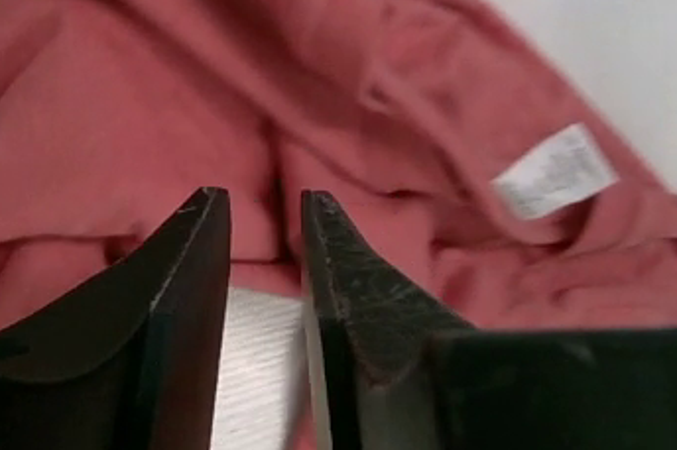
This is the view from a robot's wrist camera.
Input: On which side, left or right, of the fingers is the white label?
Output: Right
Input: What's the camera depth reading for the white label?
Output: 24.7 cm
